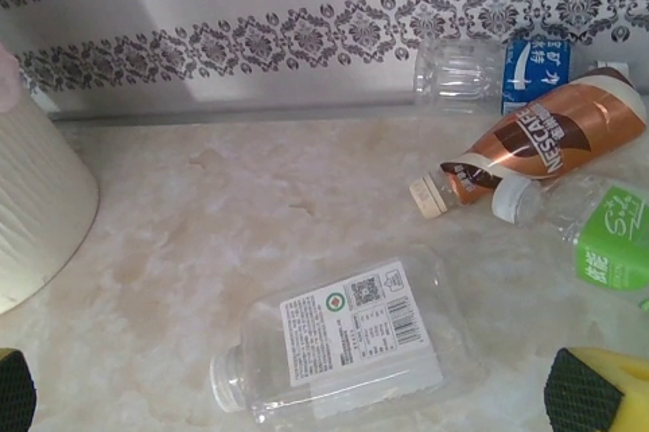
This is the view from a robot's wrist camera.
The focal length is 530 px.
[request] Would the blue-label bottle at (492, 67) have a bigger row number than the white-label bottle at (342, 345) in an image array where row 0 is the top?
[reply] no
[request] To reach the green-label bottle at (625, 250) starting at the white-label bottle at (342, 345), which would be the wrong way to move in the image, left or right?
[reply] left
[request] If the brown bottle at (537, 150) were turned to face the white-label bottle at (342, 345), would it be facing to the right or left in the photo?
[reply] left
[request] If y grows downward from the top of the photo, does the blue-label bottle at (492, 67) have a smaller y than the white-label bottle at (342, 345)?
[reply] yes
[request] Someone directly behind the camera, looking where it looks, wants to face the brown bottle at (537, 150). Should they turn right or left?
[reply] right
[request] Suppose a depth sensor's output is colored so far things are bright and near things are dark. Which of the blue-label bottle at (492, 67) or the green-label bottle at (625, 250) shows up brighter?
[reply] the blue-label bottle
